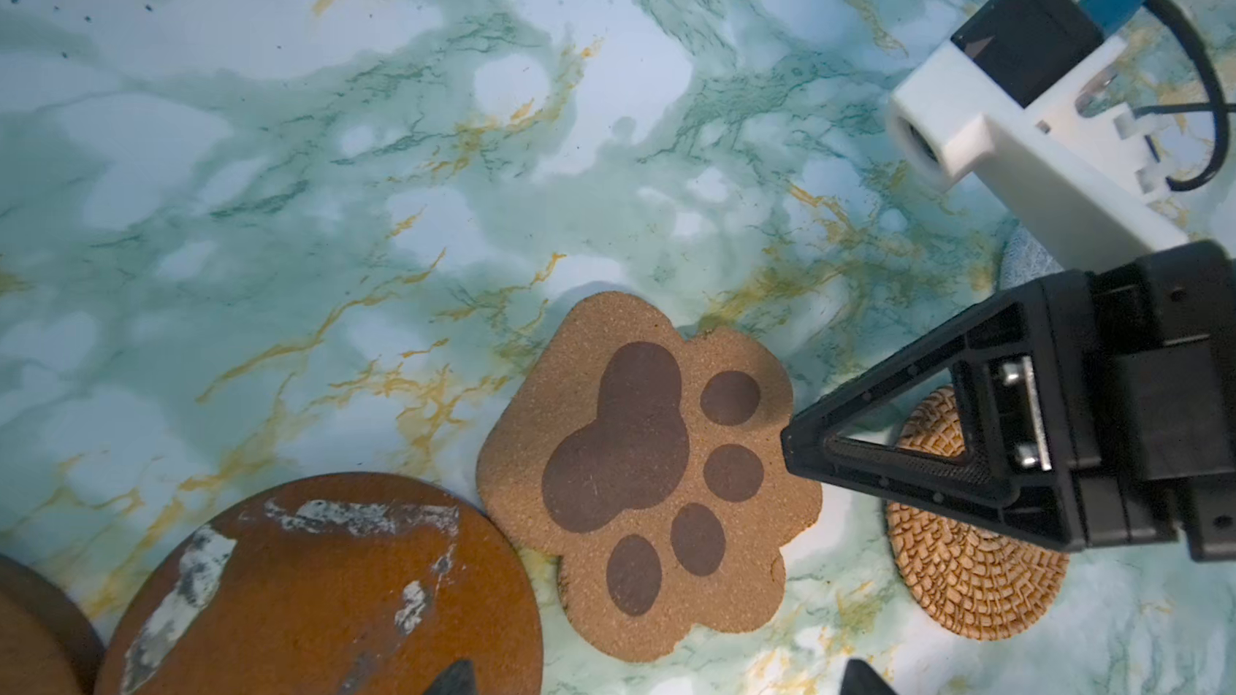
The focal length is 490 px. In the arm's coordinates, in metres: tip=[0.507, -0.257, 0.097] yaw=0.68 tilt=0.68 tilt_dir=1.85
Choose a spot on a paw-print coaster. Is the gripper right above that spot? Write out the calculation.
Paw-print coaster: at (632, 467)
Where the gripper would land: (583, 603)
Gap right in the picture ≈ 0.018 m
Gap up in the picture ≈ 0.042 m
Picture right, in the arm's axes = (cos(yaw), sin(yaw)) = (cos(0.68), sin(0.68)) = (0.778, 0.629)
Picture up, in the arm's axes = (-sin(yaw), cos(yaw)) = (-0.629, 0.778)
Move = gap right × picture right + gap up × picture up = 0.018 × (0.778, 0.629) + 0.042 × (-0.629, 0.778) = (-0.012, 0.044) m
New position = tip + move = (0.507, -0.257) + (-0.012, 0.044) = (0.495, -0.213) m
Length of the move = √((-0.012)² + 0.044²) = 0.046 m
Lined up (within 0.02 m)? 0.046 ≥ 0.02, so no
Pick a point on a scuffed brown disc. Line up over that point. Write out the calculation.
Scuffed brown disc: at (296, 623)
Where the gripper would land: (583, 603)
Gap right in the picture ≈ -0.080 m
Gap up in the picture ≈ 0.002 m
Picture right, in the arm's axes = (cos(yaw), sin(yaw)) = (cos(0.68), sin(0.68)) = (0.778, 0.629)
Picture up, in the arm's axes = (-sin(yaw), cos(yaw)) = (-0.629, 0.778)
Move = gap right × picture right + gap up × picture up = -0.080 × (0.778, 0.629) + 0.002 × (-0.629, 0.778) = (-0.063, -0.049) m
New position = tip + move = (0.507, -0.257) + (-0.063, -0.049) = (0.444, -0.306) m
Length of the move = √((-0.063)² + (-0.049)²) = 0.080 m
Lined up before the move (within 0.02 m)? 0.080 ≥ 0.02, so no
